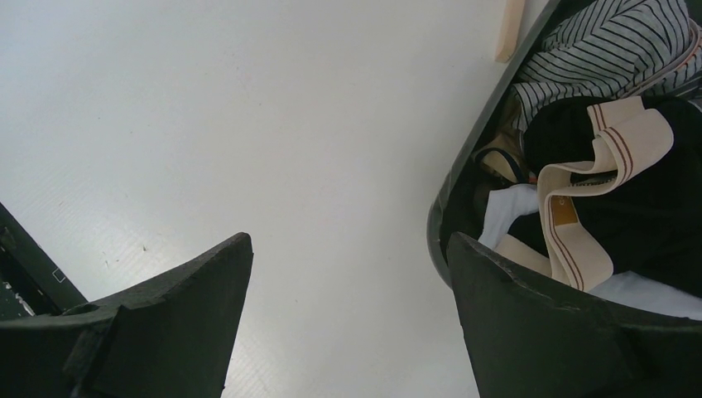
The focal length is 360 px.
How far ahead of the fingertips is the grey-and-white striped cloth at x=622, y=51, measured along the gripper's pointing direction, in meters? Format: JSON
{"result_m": 0.176}
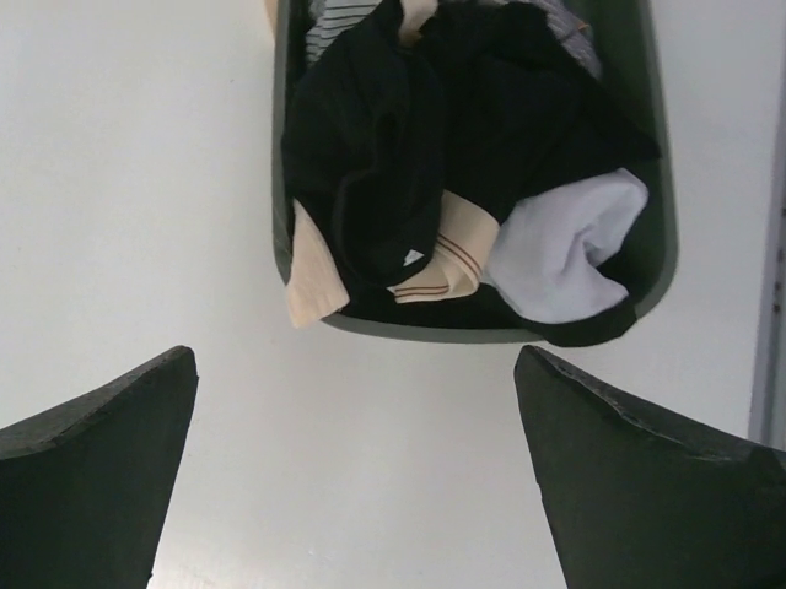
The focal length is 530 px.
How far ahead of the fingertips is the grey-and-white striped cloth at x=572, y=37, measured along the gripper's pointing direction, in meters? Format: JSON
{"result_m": 0.271}
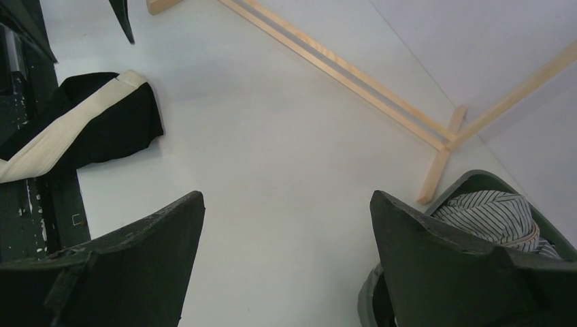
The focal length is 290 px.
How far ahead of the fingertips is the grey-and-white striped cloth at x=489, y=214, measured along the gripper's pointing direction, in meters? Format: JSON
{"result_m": 0.110}
